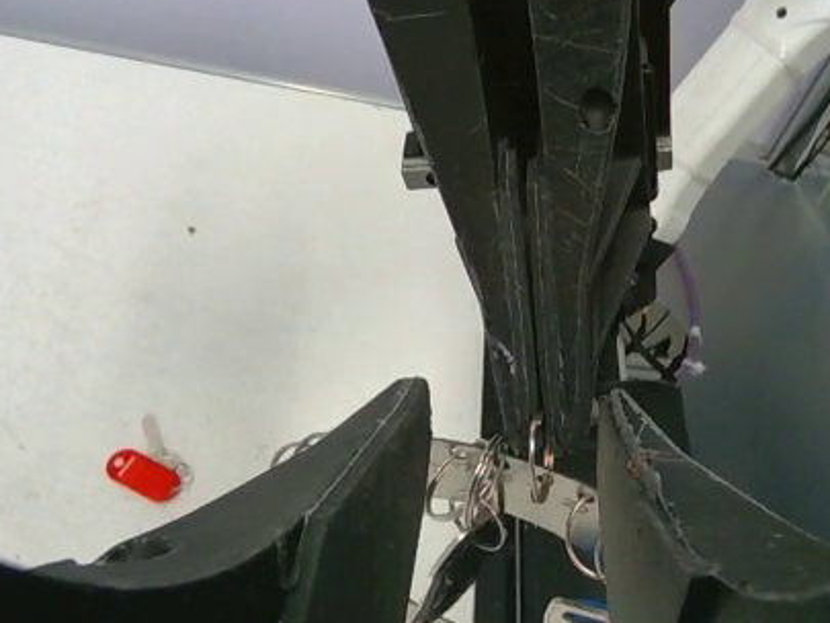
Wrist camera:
sideways alignment to the red key at <142, 472>	24.3 cm left
